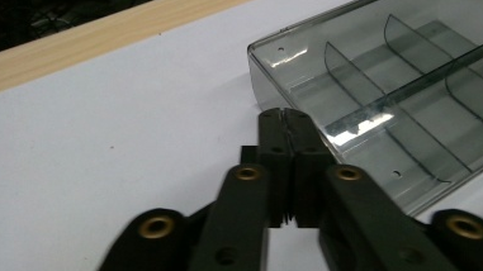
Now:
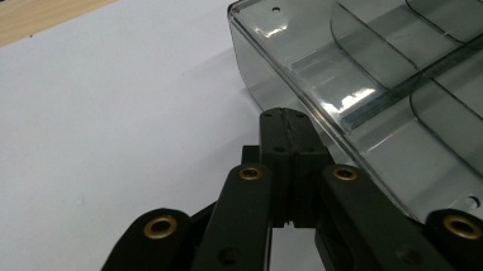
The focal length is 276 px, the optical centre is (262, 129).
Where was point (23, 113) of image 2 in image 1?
[164, 83]
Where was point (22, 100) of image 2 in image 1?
[162, 75]
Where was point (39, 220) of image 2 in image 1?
[190, 149]
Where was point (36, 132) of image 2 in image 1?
[176, 96]
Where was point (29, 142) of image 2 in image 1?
[173, 102]
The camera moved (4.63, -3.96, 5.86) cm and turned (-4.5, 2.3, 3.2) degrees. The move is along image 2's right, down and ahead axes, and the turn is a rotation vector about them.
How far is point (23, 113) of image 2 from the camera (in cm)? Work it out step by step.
Match in image 1: (164, 83)
Lens distortion: small
Corrected for the turn = (164, 83) rotated by (4.5, -2.3, -3.2) degrees = (147, 66)
Parallax in x = 147 − 23 = 124 px
Pixels from centre = 147 − 262 = -115 px
Depth = (focal length × move right − pixels from centre × move ahead) ÷ parallax = (276 × 4.63 − (-115) × 5.86) ÷ 124 = (1277.88 − (-673.9)) ÷ 124 = 1951.78 ÷ 124 = 15.7 cm
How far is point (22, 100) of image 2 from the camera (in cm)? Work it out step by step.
Match in image 1: (162, 75)
Lens distortion: small
Corrected for the turn = (162, 75) rotated by (4.5, -2.3, -3.2) degrees = (144, 57)
Parallax in x = 144 − 22 = 122 px
Pixels from centre = 144 − 262 = -118 px
Depth = (focal length × move right − pixels from centre × move ahead) ÷ parallax = (276 × 4.63 − (-118) × 5.86) ÷ 122 = (1277.88 − (-691.48)) ÷ 122 = 1969.36 ÷ 122 = 16.1 cm
